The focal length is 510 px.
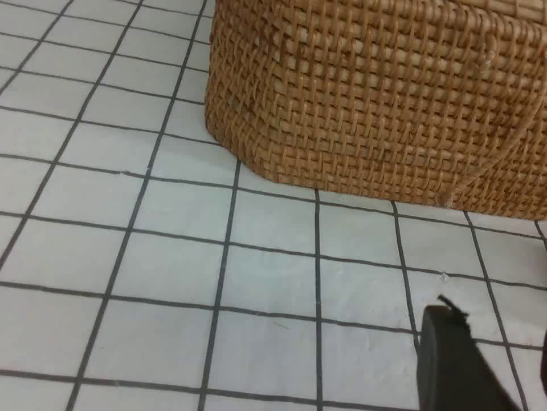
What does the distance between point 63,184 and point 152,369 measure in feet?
0.39

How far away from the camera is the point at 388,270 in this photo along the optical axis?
0.897 feet

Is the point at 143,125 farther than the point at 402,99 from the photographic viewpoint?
Yes

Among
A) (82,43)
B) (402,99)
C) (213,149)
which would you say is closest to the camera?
(402,99)

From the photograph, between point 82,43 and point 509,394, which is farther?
point 82,43

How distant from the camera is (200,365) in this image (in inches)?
8.59

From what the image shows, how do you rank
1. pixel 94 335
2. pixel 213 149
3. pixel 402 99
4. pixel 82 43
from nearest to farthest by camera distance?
pixel 94 335 < pixel 402 99 < pixel 213 149 < pixel 82 43

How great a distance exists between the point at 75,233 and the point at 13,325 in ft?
0.18

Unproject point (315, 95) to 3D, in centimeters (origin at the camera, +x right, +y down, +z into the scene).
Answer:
(2.1, -5.6, 26.0)

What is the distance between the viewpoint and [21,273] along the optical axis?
0.774 ft

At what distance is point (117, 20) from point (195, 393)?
1.027 feet

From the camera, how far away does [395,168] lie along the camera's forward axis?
0.29m

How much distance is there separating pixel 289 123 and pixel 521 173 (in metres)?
0.14

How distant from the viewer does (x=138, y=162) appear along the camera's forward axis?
11.86 inches

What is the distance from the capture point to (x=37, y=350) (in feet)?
0.69

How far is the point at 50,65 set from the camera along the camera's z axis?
0.35 metres

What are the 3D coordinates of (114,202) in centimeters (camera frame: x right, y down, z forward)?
(-8.3, -0.2, 27.6)

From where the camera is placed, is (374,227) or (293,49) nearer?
(293,49)

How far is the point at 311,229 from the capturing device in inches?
11.26

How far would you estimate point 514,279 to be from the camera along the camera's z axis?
11.22 inches

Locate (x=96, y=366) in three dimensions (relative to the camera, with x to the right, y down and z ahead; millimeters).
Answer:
(-71, 64, 211)

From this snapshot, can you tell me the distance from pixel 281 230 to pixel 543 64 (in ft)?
0.51

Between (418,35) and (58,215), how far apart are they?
0.20 metres
